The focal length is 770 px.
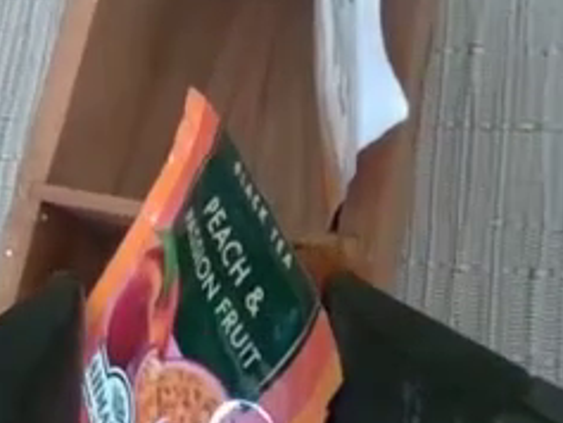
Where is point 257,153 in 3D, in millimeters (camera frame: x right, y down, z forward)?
(-7, -15, 203)

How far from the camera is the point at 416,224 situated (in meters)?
0.20

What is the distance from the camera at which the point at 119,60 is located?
184 mm

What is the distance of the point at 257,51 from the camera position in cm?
20.8

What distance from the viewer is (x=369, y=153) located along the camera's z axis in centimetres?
15.0

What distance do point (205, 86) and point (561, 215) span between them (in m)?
0.09

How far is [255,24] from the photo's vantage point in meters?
0.21

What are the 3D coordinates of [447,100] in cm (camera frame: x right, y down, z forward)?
(4.0, -2.8, 20.3)

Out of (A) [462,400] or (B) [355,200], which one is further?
(B) [355,200]

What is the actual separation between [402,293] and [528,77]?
0.06 m

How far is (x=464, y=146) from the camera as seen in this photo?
199 mm

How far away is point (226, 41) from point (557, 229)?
0.09 meters

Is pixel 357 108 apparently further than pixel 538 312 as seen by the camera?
No

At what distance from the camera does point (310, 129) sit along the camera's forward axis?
0.666ft

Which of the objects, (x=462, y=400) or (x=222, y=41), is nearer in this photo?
(x=462, y=400)

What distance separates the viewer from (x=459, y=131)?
0.20 m

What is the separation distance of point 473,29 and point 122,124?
3.62 inches

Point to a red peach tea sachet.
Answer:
(186, 357)
